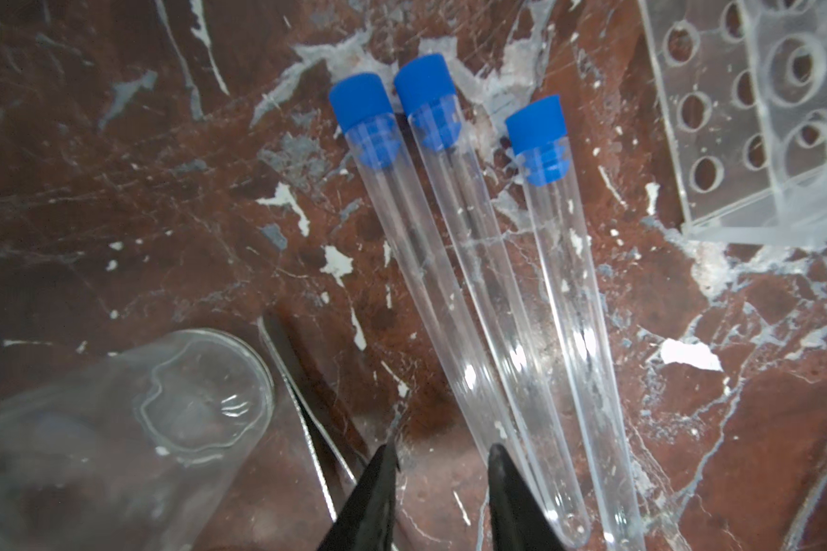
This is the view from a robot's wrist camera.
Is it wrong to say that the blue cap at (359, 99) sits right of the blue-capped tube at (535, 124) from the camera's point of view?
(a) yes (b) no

(a)

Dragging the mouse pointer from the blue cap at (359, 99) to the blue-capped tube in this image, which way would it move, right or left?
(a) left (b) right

(b)

